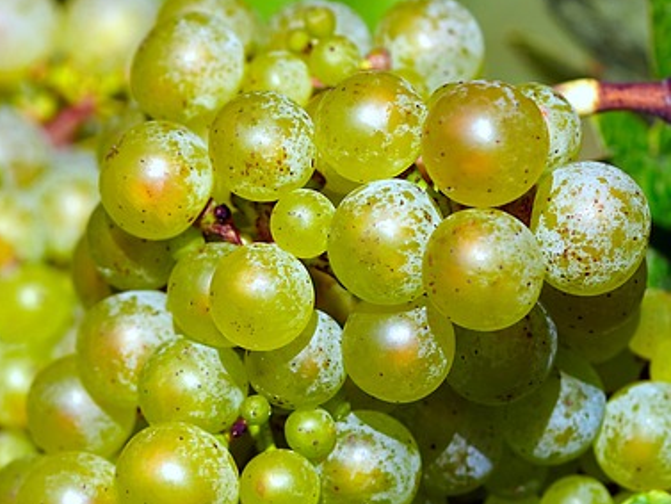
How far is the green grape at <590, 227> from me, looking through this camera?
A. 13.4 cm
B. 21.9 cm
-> B
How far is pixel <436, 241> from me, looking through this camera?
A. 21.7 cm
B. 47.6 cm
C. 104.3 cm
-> A
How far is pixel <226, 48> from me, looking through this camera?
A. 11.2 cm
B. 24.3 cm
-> B
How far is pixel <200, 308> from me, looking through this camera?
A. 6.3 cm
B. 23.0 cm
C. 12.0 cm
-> B
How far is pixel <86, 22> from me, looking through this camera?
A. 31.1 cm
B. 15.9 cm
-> A
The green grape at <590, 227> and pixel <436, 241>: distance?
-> 1.7 cm
